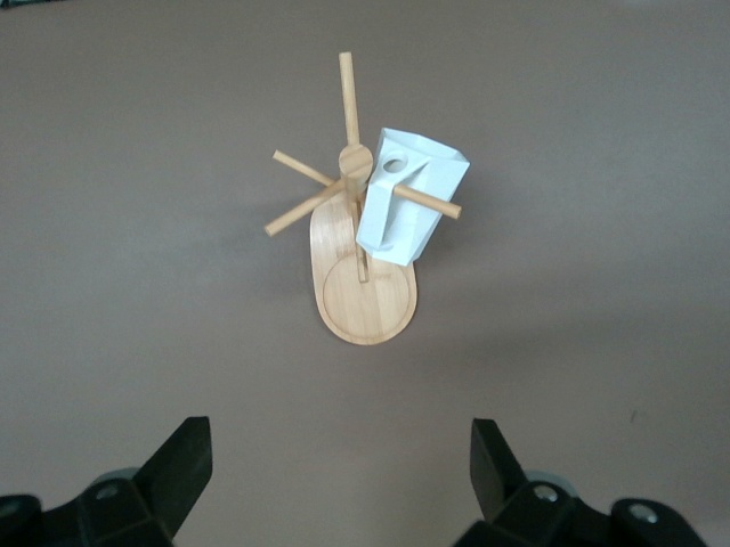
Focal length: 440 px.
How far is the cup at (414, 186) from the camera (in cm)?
38.9
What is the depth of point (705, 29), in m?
0.615
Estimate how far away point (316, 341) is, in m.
0.617
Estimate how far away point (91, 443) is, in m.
0.613
